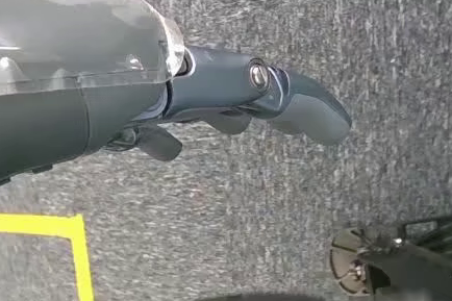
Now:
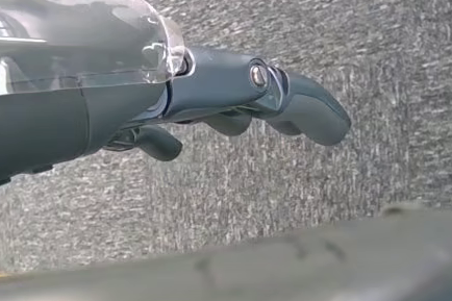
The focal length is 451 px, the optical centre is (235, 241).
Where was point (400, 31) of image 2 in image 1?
out of view
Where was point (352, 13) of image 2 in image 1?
out of view
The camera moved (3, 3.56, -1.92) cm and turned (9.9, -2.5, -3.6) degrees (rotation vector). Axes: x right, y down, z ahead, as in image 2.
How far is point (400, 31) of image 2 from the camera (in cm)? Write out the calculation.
In image 1: out of view, so can't triangulate
Depth by eye ≈ 22.3 cm
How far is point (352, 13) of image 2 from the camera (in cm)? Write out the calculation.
In image 1: out of view, so can't triangulate
Depth by eye ≈ 23.6 cm
